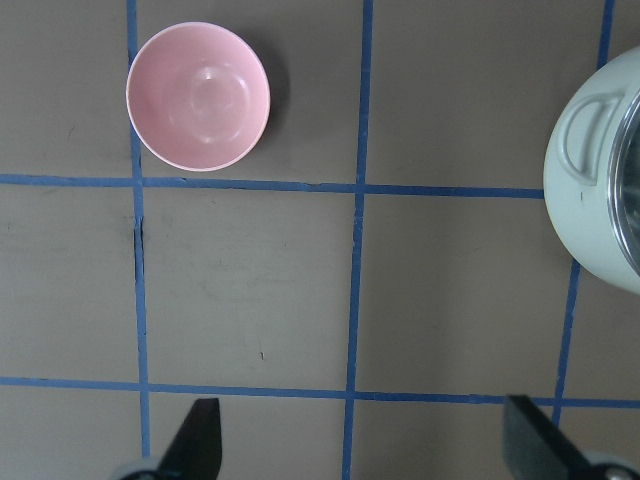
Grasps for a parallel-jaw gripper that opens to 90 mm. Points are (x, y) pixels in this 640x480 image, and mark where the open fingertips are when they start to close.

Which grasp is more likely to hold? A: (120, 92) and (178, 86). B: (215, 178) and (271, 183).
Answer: A

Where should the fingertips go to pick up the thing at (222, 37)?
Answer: [[178, 174], [208, 100]]

